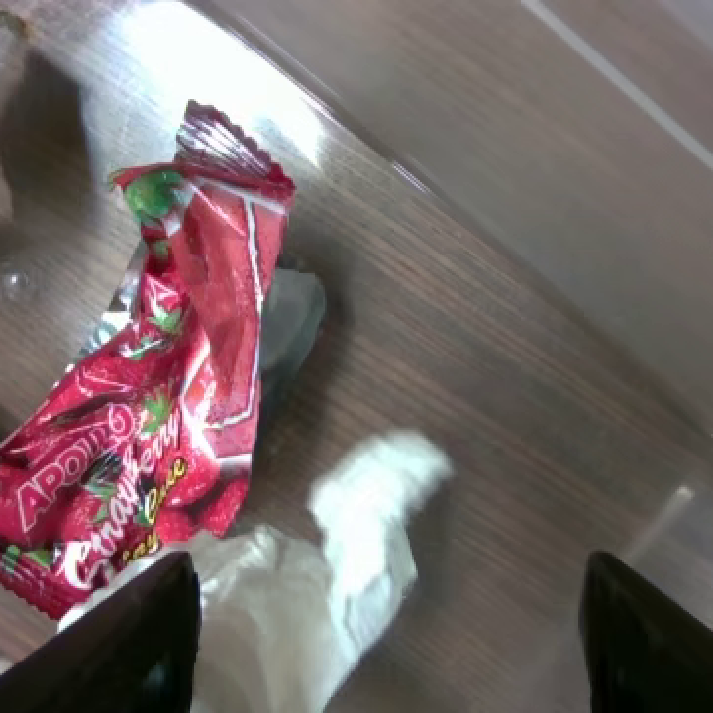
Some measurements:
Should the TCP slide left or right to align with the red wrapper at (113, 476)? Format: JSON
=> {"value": "left"}
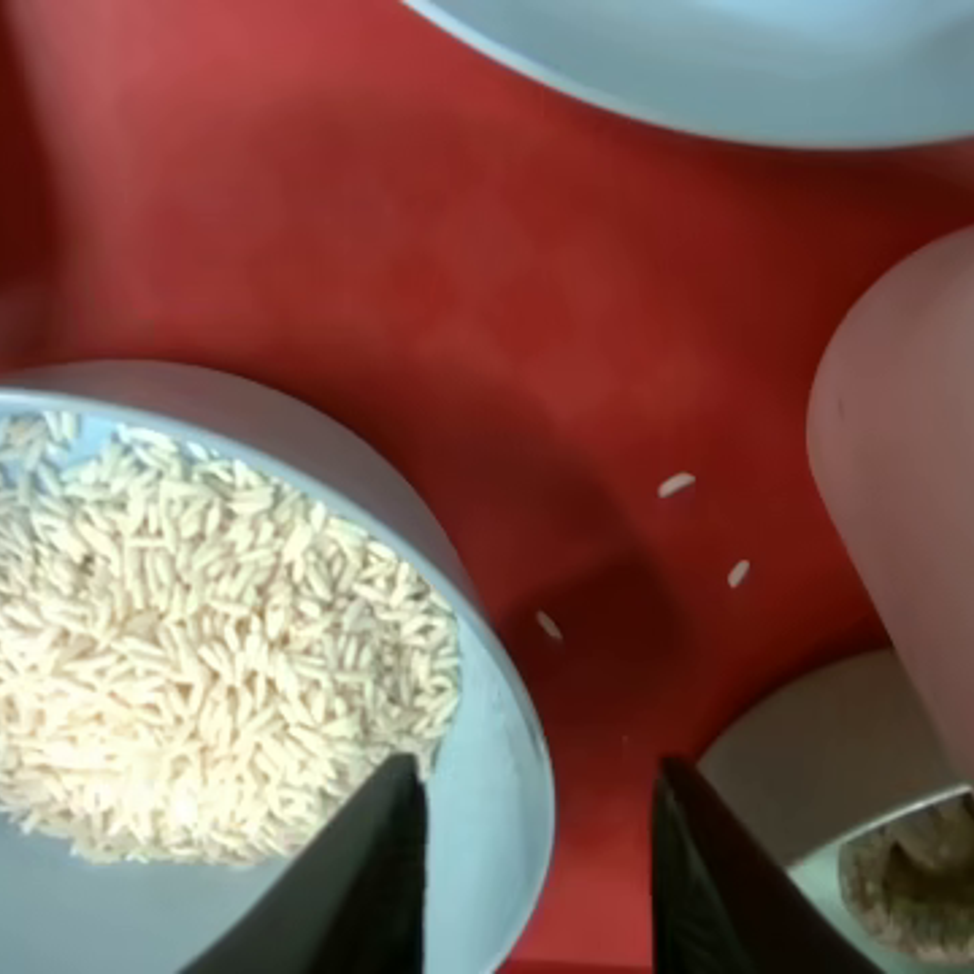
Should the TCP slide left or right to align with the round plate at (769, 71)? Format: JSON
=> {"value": "right"}
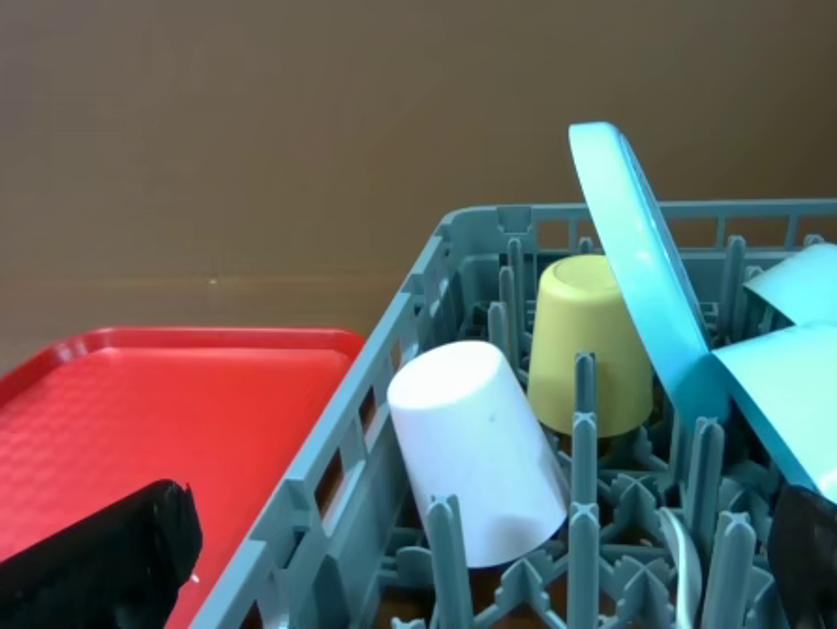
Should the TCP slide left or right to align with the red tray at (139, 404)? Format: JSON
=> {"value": "left"}
